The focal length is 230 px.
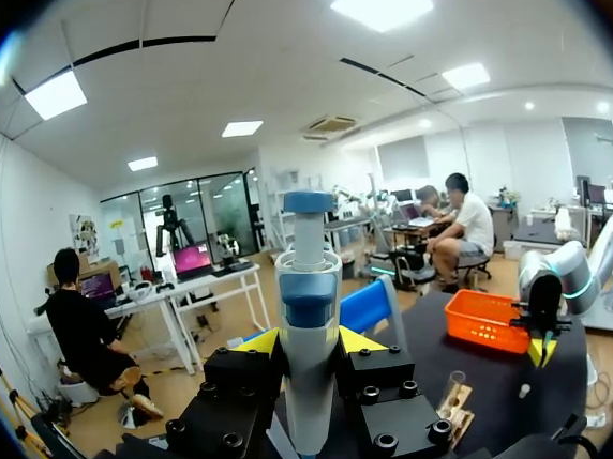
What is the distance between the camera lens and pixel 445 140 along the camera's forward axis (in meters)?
4.320

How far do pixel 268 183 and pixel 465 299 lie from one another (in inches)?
180.53

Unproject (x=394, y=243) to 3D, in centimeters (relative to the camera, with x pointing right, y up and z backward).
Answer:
(107.9, -16.1, -263.6)

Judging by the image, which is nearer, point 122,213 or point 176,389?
point 176,389

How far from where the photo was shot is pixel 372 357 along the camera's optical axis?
67 mm

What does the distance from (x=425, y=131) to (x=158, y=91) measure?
5225 mm

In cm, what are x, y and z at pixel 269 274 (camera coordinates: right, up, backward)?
(-65.7, -79.7, -395.9)

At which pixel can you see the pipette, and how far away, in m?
(307, 287), 0.073 m

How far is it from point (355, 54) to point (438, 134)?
376.5 centimetres

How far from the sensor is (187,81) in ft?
5.614

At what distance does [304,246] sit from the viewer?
7.7 centimetres

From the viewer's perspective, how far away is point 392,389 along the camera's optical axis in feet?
0.183

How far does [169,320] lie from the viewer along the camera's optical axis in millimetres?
1383

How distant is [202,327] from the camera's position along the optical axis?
2264mm

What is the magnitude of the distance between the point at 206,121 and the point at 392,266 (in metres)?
3.249

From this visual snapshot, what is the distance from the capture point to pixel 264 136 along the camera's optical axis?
13.627 feet

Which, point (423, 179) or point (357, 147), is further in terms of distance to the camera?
point (357, 147)

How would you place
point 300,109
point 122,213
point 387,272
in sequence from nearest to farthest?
point 387,272 < point 300,109 < point 122,213
